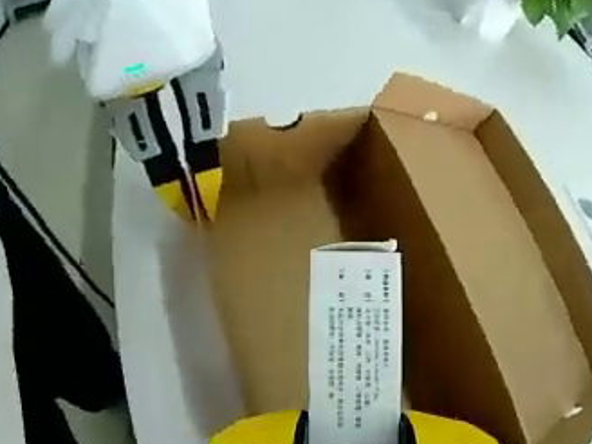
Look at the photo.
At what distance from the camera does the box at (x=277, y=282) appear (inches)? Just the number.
12.3
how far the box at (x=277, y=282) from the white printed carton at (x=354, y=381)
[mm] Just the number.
212
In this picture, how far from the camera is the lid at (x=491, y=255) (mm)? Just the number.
272
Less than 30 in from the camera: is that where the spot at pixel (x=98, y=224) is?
no
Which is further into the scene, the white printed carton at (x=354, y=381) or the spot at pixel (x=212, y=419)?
spot at pixel (x=212, y=419)
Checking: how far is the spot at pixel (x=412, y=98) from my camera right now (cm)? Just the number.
31.6
